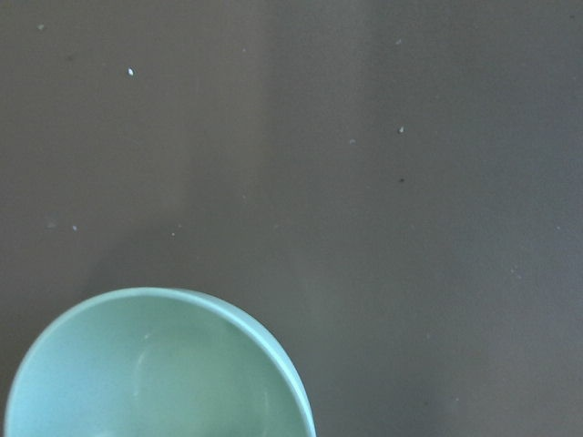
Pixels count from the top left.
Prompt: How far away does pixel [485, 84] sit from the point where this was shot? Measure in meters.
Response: Along the camera's viewing axis, pixel [485, 84] is 0.197 m out.

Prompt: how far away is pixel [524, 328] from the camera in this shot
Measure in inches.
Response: Measured from the camera, pixel [524, 328] is 7.8 in away.

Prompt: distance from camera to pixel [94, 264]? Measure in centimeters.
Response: Pixel [94, 264] sits 23.3 cm from the camera.

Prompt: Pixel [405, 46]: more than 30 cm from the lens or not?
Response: no

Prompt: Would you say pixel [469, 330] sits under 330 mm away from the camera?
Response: yes

